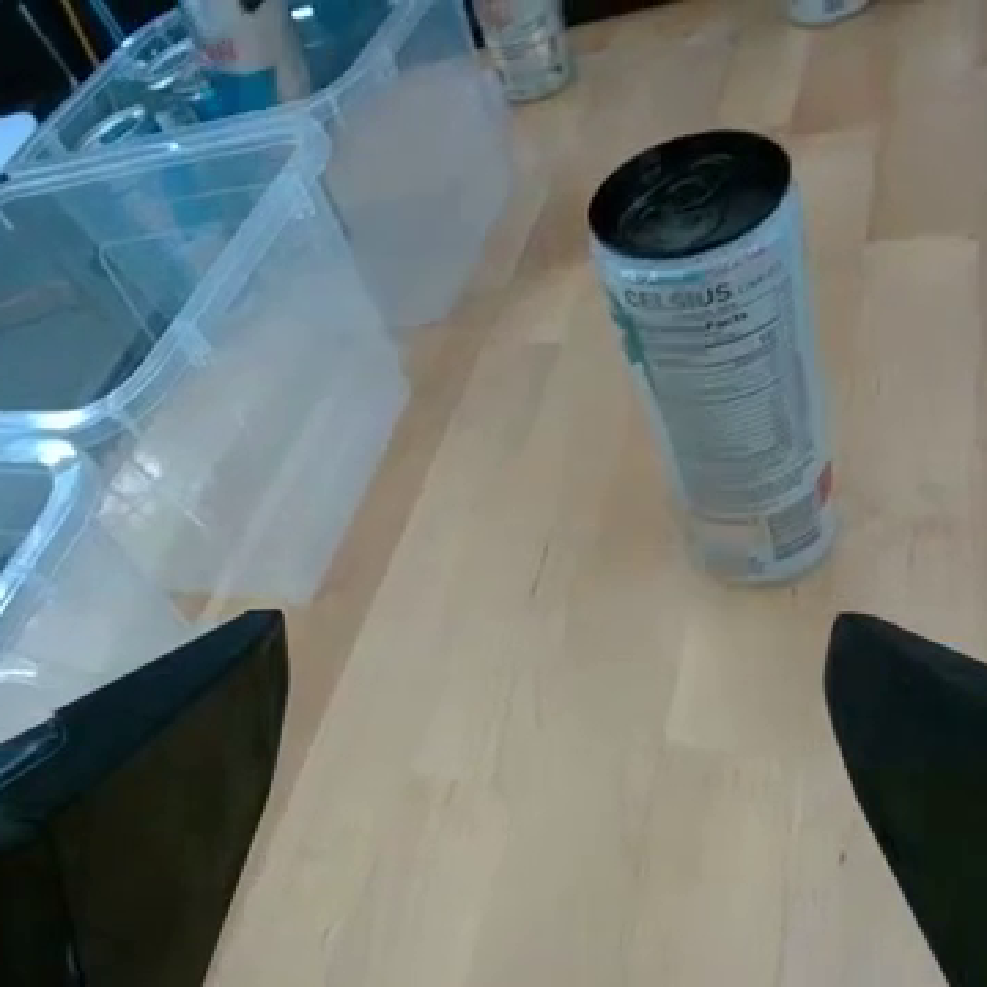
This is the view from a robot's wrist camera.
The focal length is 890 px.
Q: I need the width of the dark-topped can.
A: roughly 5.0 cm
